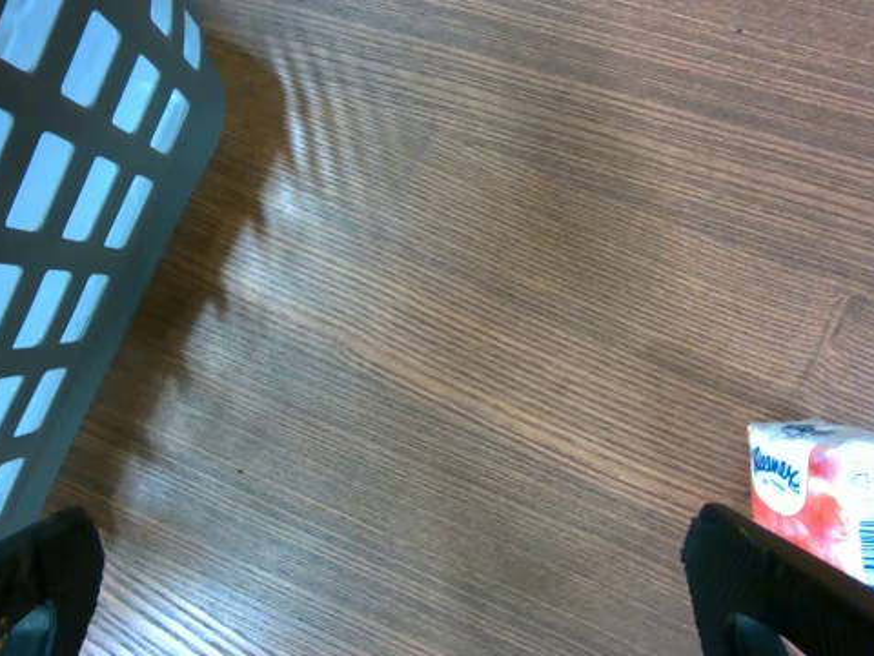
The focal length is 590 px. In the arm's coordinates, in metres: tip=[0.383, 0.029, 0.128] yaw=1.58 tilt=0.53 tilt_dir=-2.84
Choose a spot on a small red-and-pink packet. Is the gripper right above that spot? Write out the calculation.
Small red-and-pink packet: pixel (845, 481)
Spot straight below the gripper: (453, 434)
Error right in the image: about 0.113 m
Error up in the image: about -0.004 m
Image right, in the arm's axes = (cos(yaw), sin(yaw)) = (cos(1.58), sin(1.58)) = (-0.009, 1.000)
Image up, in the arm's axes = (-sin(yaw), cos(yaw)) = (-1.000, -0.009)
Move = error right * image right + error up * image up = 0.113 * (-0.009, 1.000) + (-0.004) * (-1.000, -0.009) = (0.003, 0.113) m
New position = tip + move = (0.383, 0.029) + (0.003, 0.113) = (0.386, 0.142) m
Length of the move = sqrt(0.003^2 + 0.113^2) = 0.113 m
Lined up (within 0.02 m)? 0.113 >= 0.02, so no
